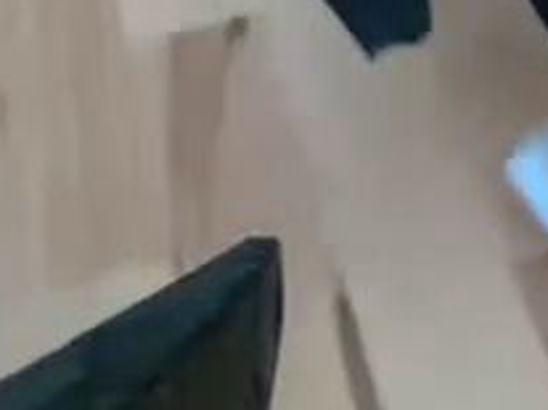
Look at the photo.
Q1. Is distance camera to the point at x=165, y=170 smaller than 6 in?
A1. no

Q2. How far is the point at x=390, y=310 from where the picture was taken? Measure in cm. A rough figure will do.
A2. about 23 cm

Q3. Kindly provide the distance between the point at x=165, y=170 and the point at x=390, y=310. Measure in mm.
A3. about 77 mm

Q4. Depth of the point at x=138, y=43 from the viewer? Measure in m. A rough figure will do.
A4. about 0.27 m

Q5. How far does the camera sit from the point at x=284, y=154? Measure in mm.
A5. about 250 mm

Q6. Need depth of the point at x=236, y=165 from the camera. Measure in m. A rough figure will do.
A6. about 0.25 m

